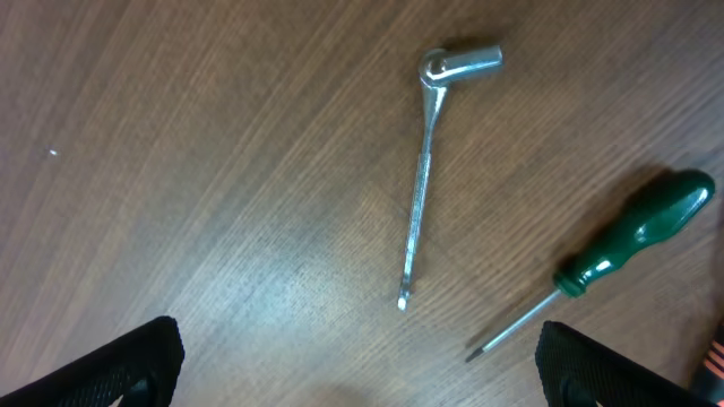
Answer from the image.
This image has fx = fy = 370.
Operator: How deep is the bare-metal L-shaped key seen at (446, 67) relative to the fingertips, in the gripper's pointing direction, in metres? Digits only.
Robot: 0.102
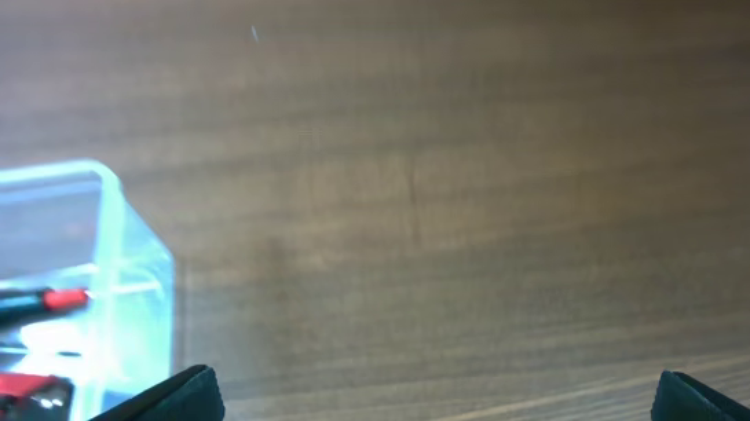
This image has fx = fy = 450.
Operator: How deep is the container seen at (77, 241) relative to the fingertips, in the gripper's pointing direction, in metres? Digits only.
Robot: 0.228
